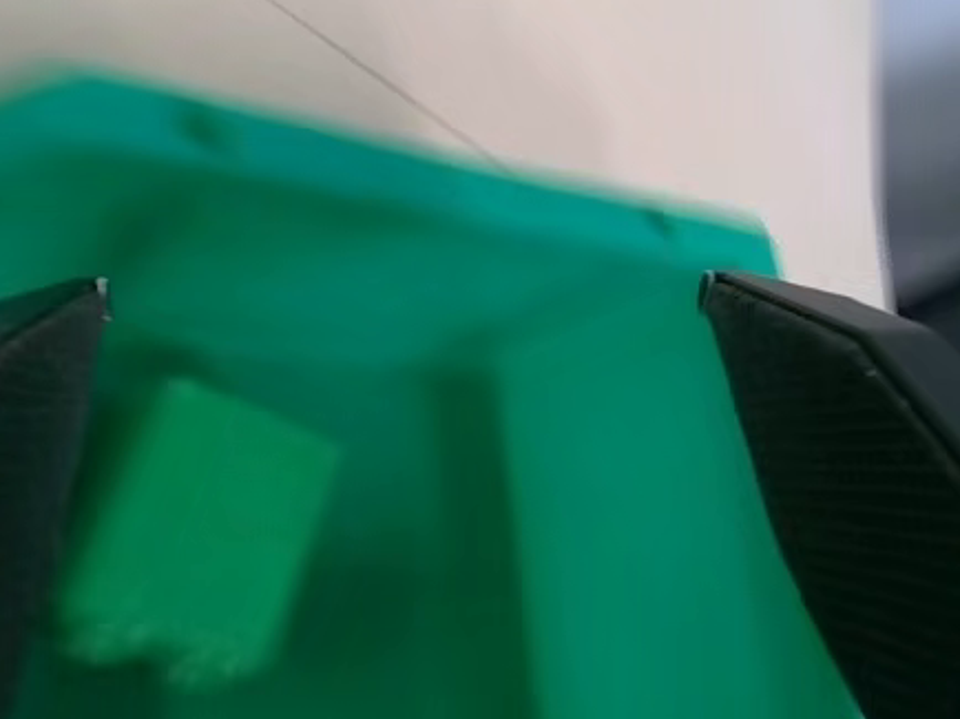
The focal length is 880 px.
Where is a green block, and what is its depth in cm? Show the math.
Pixel: (193, 554)
Edge pixels: (152, 662), (239, 402)
Size in pixels = √((239 - 152)² + (662 - 402)²) = 274 px
Actual size ≈ 4.8 cm
Distance from the camera = focal length × actual size / size in pixels = 880 × 4.8 / 274 = 15.4 cm
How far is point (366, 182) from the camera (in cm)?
13.2
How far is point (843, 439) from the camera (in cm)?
7.4
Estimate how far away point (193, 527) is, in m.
0.158
